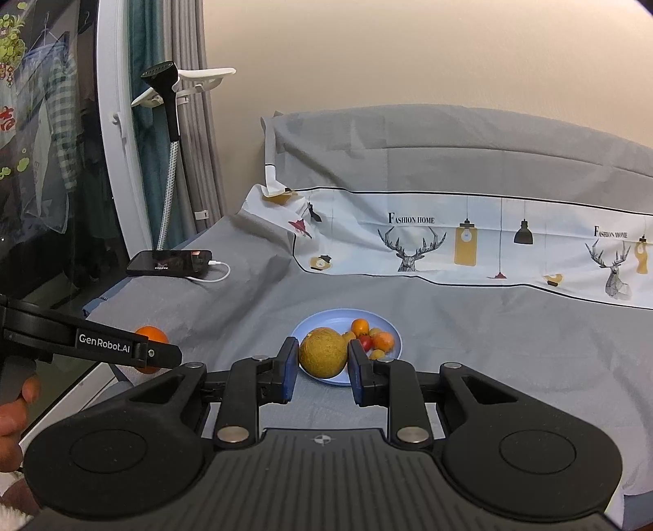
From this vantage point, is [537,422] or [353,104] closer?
[537,422]

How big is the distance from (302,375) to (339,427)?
4.64 inches

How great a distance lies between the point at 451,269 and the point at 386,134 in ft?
1.284

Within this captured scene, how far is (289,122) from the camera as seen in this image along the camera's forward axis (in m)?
0.839

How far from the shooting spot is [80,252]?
3.930 feet

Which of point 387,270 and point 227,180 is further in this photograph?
point 227,180

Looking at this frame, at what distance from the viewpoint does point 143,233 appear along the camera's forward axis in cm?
107.7

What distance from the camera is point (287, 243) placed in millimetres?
690

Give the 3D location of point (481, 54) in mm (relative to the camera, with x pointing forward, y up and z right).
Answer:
(657, 666, 477)

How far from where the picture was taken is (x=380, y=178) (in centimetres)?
77.4

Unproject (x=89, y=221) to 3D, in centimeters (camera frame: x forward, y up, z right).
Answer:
(119.3, 26.5, -117.8)

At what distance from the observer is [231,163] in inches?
44.38

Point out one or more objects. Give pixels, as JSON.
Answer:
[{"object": "plate", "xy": [314, 323]}]

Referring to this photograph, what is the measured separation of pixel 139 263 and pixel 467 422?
0.569 m

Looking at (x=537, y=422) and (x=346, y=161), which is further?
(x=346, y=161)

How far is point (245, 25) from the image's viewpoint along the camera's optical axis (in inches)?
33.02

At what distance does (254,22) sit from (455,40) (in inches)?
27.91

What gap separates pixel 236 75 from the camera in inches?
37.35
